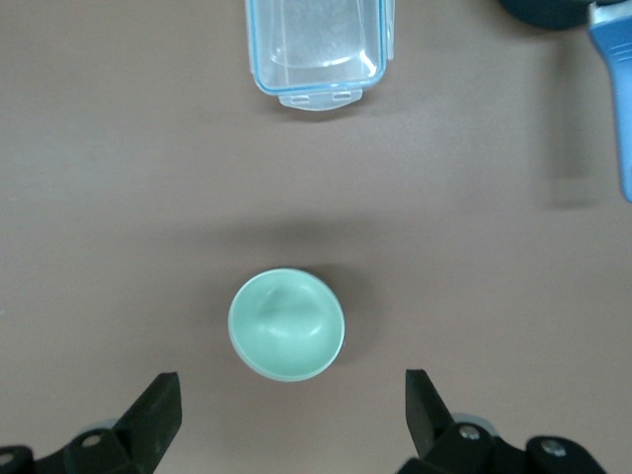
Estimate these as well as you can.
**How far forward must the end effector still travel before its fingertips draw level with the green bowl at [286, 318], in cm?**
31.0 centimeters

**Where's the green bowl relative to the claw, left or right?**
Left

